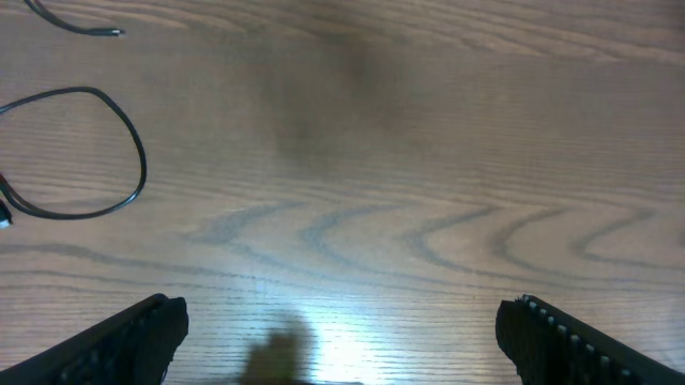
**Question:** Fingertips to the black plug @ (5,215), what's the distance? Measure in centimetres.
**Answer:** About 40.1 centimeters.

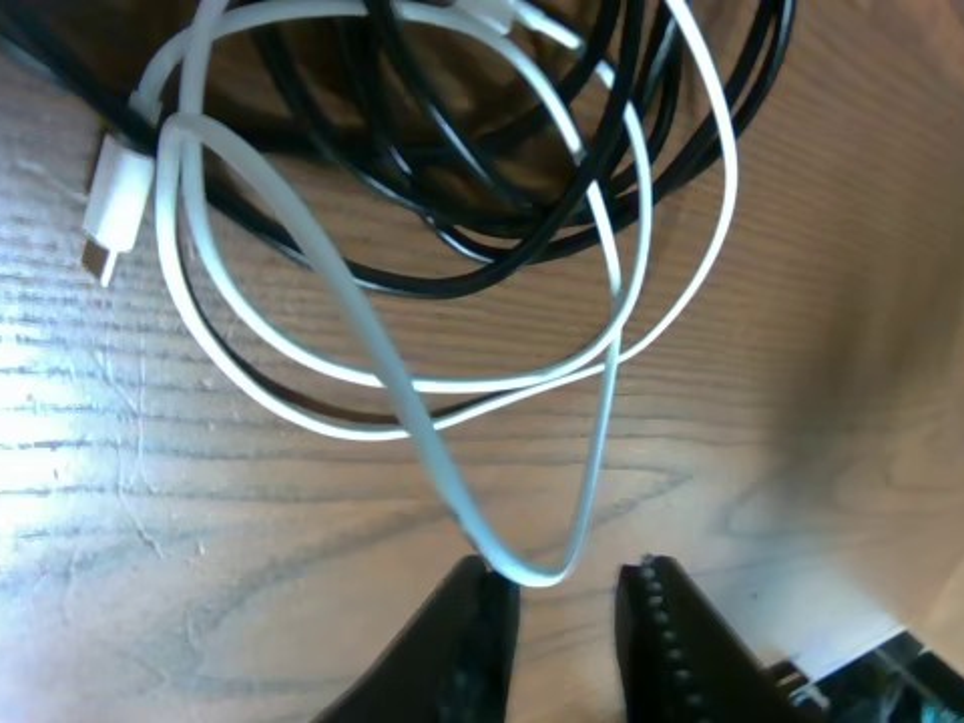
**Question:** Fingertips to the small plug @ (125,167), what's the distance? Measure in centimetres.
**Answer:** About 9.4 centimeters.

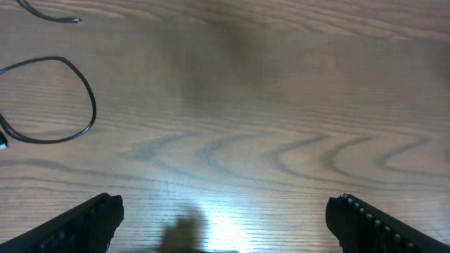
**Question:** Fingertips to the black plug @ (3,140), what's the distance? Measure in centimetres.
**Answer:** About 40.1 centimeters.

